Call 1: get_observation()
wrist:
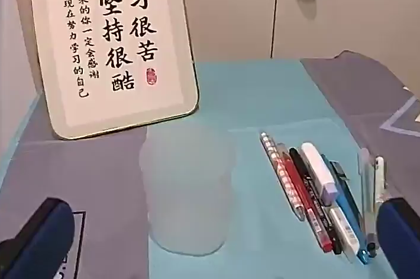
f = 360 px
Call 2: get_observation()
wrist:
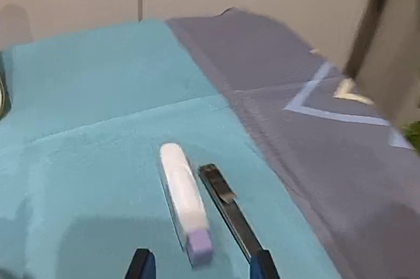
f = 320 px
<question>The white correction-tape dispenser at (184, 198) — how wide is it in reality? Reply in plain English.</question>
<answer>A grasp on the white correction-tape dispenser at (184, 198) requires a jaw opening of about 2 centimetres.</answer>
